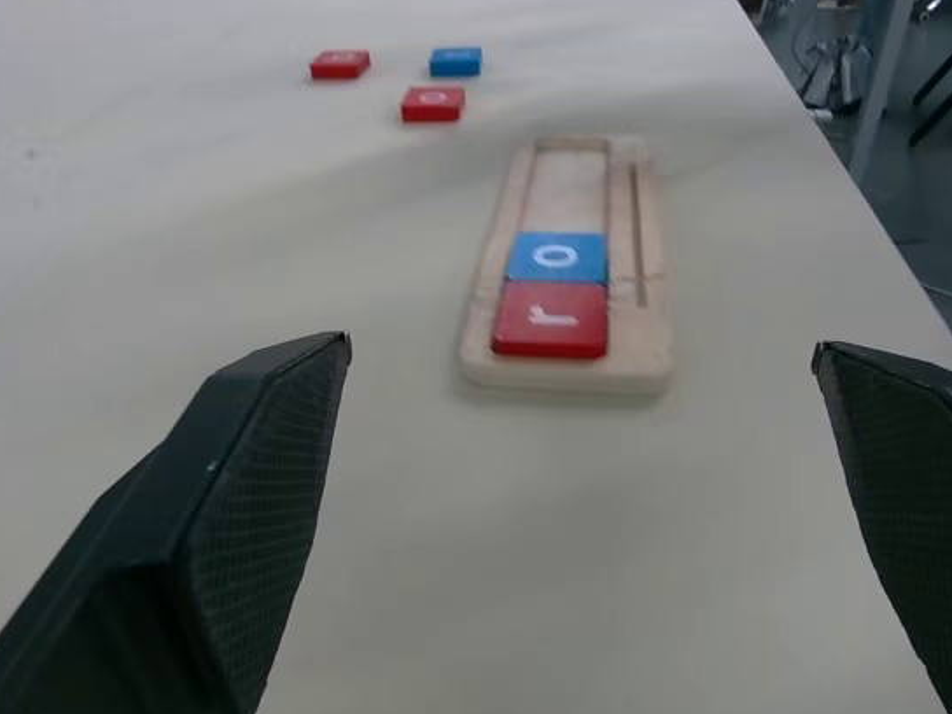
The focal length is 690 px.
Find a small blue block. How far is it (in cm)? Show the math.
Location: (454, 62)
Opposite edges: (431, 62), (482, 62)
Span in pixels = 482 − 431 = 51 px
True span ≈ 2.9 cm
Depth = focal length × true span / span in pixels = 690 × 2.9 / 51 = 39.2 cm
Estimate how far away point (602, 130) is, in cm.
33.0
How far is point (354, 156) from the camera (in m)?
0.31
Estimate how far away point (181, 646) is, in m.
0.06
